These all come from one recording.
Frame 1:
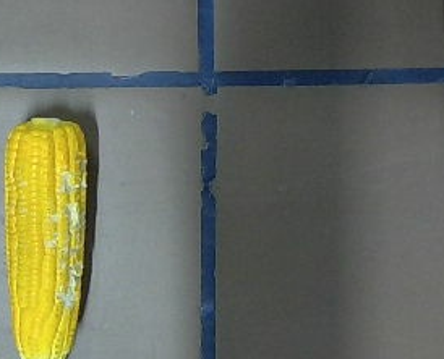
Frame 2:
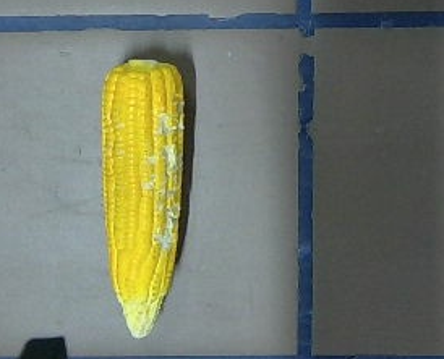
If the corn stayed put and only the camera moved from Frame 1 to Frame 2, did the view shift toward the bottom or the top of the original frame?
the bottom
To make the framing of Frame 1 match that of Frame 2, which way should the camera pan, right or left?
left
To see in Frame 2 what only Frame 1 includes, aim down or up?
up
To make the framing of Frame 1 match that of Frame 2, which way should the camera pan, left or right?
left
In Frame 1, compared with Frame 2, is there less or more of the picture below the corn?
less
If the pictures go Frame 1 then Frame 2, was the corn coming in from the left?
yes
